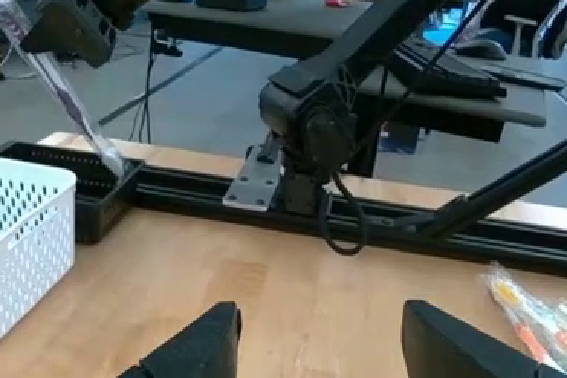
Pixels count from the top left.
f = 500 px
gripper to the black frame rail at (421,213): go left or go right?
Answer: That's right.
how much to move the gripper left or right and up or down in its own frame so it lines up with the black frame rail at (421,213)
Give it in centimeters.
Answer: Go 14.4 centimeters right and 10.4 centimeters down.
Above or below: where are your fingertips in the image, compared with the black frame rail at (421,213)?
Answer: In the image, the fingertips are below the black frame rail at (421,213).
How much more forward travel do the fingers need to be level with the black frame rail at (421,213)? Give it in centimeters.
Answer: 39.7 centimeters forward.
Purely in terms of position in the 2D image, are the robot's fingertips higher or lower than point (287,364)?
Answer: The robot's fingertips are higher in the 2D image.
